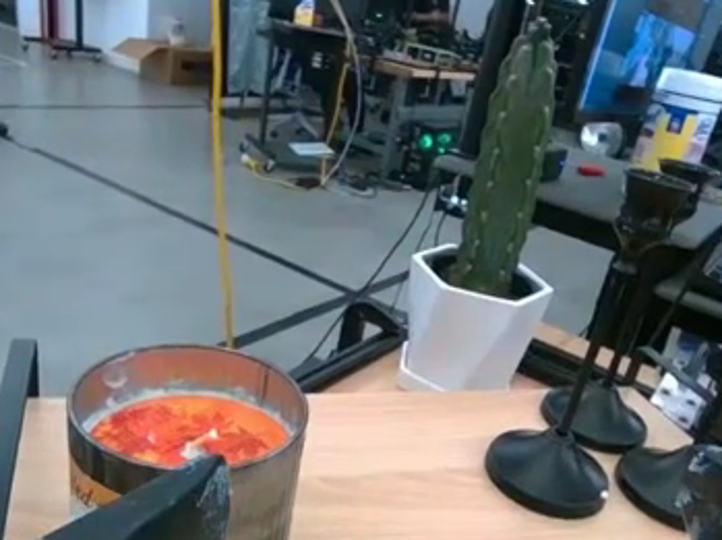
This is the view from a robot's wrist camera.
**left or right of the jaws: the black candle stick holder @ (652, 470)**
Right.

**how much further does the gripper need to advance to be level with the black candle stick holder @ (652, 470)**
235 millimetres.

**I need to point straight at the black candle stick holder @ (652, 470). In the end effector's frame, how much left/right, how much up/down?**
Right: 138 millimetres and down: 133 millimetres.

